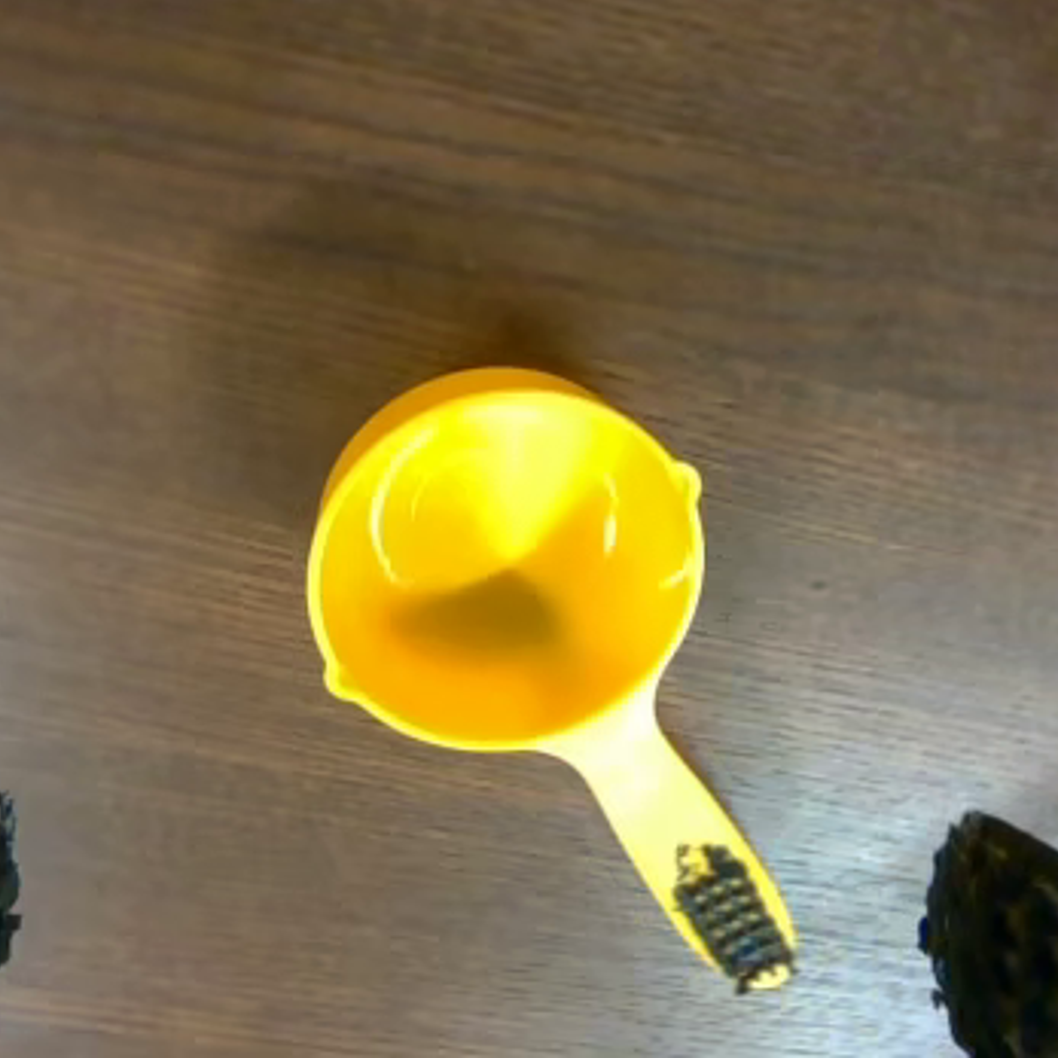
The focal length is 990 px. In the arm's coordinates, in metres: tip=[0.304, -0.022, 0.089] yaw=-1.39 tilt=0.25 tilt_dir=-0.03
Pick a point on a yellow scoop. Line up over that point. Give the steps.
Yellow scoop: pixel (504, 574)
Spot straight below the gripper: (456, 577)
Error right in the picture ≈ 0.009 m
Error up in the picture ≈ 0.000 m
Picture right, in the arm's axes = (cos(yaw), sin(yaw)) = (cos(-1.39), sin(-1.39)) = (0.180, -0.984)
Picture up, in the arm's axes = (-sin(yaw), cos(yaw)) = (0.984, 0.180)
Move = error right * picture right + error up * picture up = 0.009 * (0.180, -0.984) + 0.000 * (0.984, 0.180) = (0.002, -0.009) m
Target = tip + move = (0.304, -0.022) + (0.002, -0.009) = (0.306, -0.031) m
Length of the move = sqrt(0.002^2 + (-0.009)^2) = 0.009 m
Lined up already (within 0.02 m)? 0.009 < 0.02, so yes
